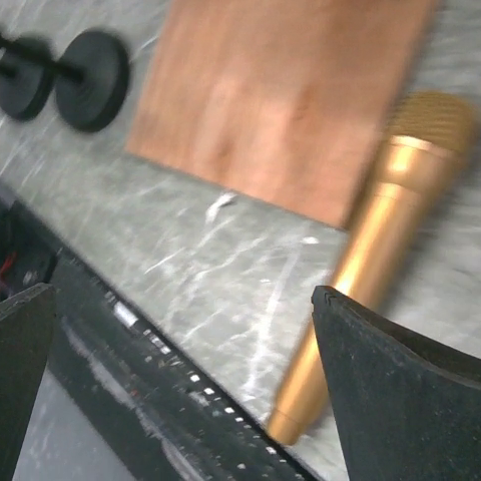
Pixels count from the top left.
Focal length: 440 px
Q: Suppose a camera move to centre the small black tripod stand located at column 86, row 75 is too small. Which side of centre will the small black tripod stand located at column 86, row 75 still be on, left or right?
A: left
Q: If the photo were flipped horizontally, which side would the gold microphone located at column 431, row 132 be on, right or left?
A: left
Q: If someone wants the gripper to touch the gold microphone located at column 431, row 132, which way, left or right, should they move it in the camera's view?
A: right
